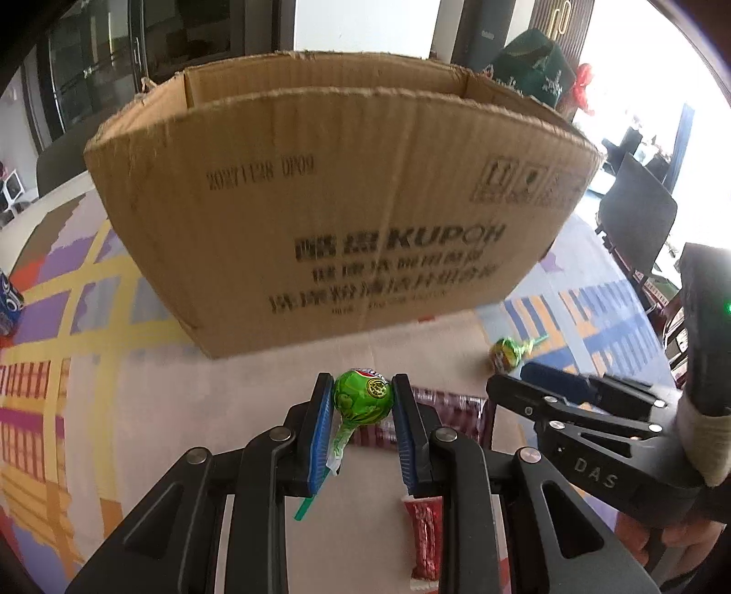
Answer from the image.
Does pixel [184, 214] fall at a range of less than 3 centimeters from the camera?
No.
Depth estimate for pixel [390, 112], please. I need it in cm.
The camera is 6.4 centimeters from pixel [390, 112].
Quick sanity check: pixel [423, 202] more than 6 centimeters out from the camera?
Yes.
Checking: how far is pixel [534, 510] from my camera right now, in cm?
Estimated at 4.4 centimeters.
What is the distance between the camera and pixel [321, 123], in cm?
About 6.3 centimeters from the camera.
